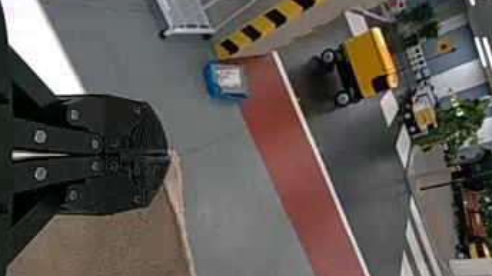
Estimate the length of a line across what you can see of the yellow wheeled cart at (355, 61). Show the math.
Actual size ≈ 72.0 cm
Opposite edges: (347, 39), (370, 96)
Size in the image = sqrt((370 - 347)^2 + (96 - 39)^2) = 61 px
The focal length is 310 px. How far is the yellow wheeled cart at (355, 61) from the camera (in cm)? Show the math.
Depth = focal length * actual size / size in the image = 310 * 72.0 / 61 = 365.9 cm
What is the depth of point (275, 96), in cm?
262.9
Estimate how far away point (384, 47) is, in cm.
360.0
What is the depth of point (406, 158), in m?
6.914
